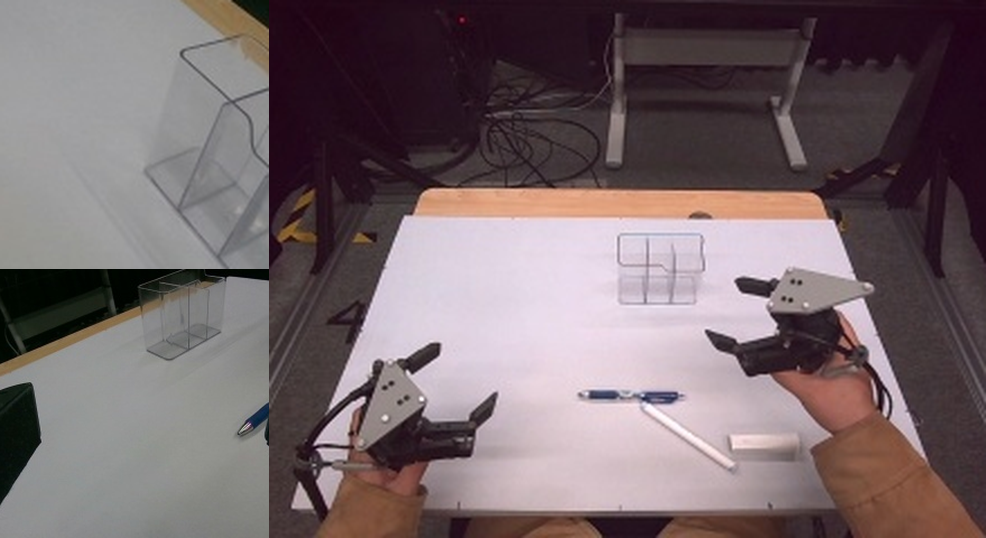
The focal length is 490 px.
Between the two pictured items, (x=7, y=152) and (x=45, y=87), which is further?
(x=45, y=87)

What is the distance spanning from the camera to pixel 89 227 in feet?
0.995

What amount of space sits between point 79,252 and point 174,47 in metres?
0.258

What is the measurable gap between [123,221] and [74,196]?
3.6cm

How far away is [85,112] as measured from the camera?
38.3 centimetres

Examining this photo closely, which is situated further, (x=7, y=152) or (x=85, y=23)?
(x=85, y=23)

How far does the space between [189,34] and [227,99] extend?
0.849 ft

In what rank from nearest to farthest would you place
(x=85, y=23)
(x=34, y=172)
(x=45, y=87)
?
(x=34, y=172)
(x=45, y=87)
(x=85, y=23)

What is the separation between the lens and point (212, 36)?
512mm

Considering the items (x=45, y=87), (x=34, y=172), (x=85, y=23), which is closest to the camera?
(x=34, y=172)

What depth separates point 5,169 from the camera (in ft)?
1.057

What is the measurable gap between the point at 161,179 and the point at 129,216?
0.124ft

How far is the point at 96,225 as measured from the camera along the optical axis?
305 mm

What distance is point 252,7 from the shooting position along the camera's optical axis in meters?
1.772

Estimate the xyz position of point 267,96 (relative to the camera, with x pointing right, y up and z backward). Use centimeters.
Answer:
(7.9, 2.2, -29.6)

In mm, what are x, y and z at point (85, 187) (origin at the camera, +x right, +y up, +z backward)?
(-34, -37, -327)

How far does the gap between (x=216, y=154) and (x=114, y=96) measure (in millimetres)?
145

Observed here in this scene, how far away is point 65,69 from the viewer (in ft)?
1.370

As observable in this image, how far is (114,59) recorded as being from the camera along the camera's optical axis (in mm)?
446

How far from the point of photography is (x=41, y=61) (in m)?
0.419

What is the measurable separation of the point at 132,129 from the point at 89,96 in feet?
0.157

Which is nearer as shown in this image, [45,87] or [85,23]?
[45,87]

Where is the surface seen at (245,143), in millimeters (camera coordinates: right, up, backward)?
(58, -5, -259)
